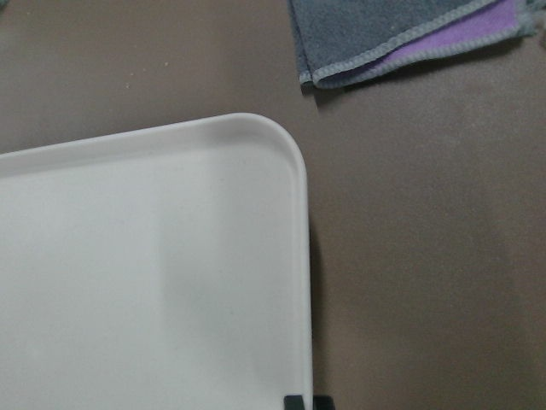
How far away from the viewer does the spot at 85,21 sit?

0.307 metres.

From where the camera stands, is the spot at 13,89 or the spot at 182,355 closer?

It's the spot at 182,355.

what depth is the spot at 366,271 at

The depth is 0.205 metres.

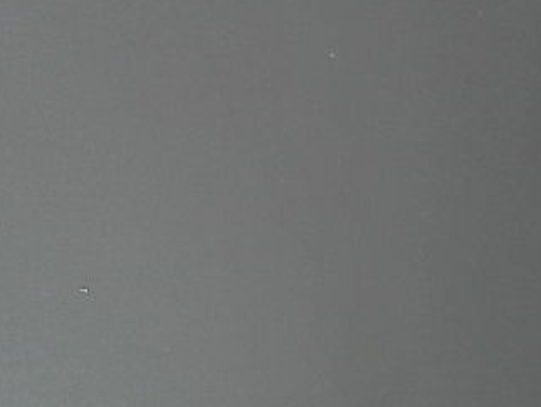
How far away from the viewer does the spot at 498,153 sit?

0.340 metres.

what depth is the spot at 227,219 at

The depth is 0.344 metres.

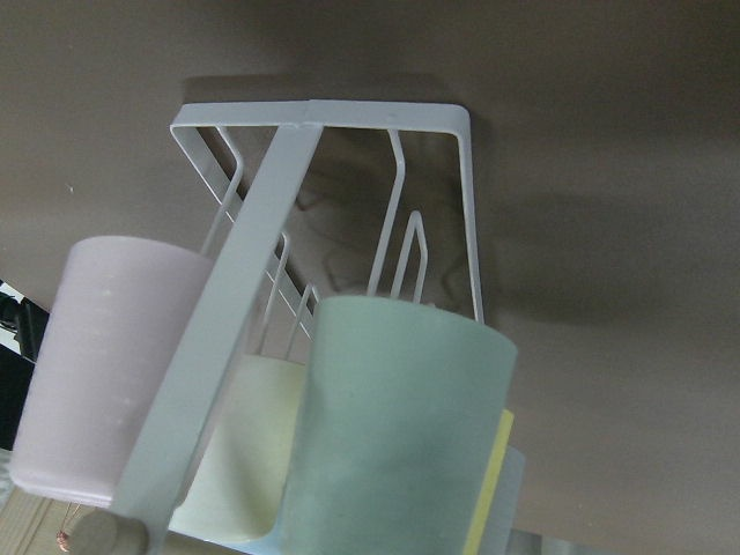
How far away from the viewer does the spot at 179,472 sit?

0.147 metres.

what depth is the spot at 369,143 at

The depth is 0.234 metres.

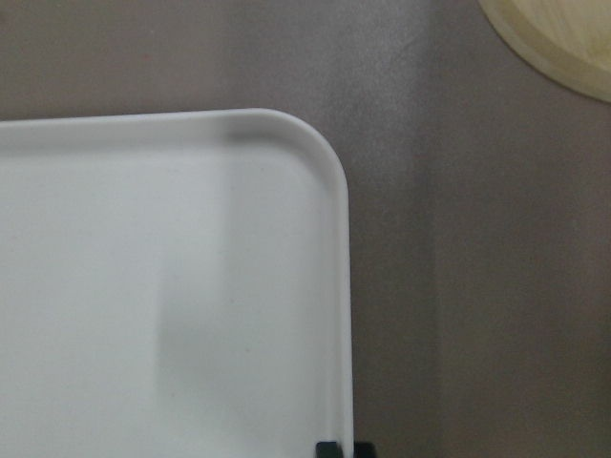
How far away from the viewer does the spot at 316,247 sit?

0.174 metres.

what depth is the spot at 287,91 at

The depth is 0.188 metres.

